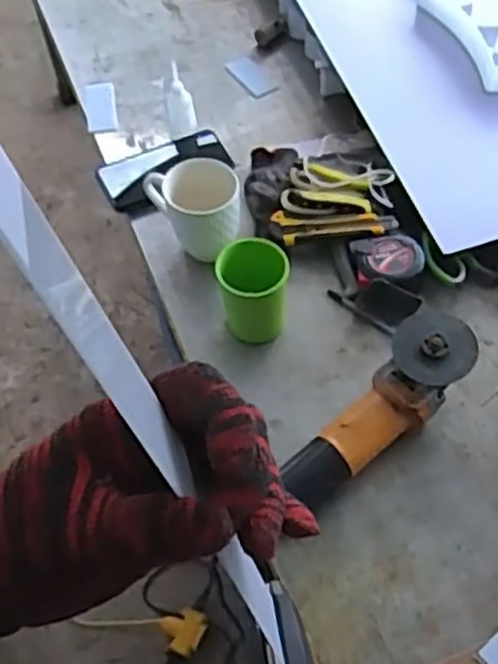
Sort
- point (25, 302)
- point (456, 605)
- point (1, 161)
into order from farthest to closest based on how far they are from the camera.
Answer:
point (25, 302) → point (456, 605) → point (1, 161)

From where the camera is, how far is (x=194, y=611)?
4.526ft

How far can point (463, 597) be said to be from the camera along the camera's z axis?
703mm

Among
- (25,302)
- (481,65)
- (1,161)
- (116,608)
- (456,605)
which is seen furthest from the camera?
(25,302)

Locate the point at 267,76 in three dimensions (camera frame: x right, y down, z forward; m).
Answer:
(0.031, -0.359, 1.117)

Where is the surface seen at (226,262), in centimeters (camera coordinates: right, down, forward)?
(-2.1, -7.2, 82.6)

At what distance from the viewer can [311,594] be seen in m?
0.72

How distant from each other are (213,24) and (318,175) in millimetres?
370

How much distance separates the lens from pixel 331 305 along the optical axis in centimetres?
90.2

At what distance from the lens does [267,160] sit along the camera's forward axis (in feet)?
3.27

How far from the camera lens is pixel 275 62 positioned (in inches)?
44.71

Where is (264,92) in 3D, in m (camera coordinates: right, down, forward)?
(0.026, -0.330, 1.096)

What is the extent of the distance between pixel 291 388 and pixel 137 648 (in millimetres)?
772

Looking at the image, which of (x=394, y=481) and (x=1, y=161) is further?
(x=394, y=481)

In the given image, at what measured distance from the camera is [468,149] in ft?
3.53

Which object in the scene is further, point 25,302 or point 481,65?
point 25,302

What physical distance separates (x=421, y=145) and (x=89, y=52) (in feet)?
1.63

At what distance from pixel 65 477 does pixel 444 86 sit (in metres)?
0.97

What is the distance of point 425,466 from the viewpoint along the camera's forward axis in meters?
0.79

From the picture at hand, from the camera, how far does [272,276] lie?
0.81m

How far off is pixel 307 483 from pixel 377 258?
0.30 m

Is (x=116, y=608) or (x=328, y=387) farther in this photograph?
(x=116, y=608)

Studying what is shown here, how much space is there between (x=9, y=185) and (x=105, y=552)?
0.13 meters
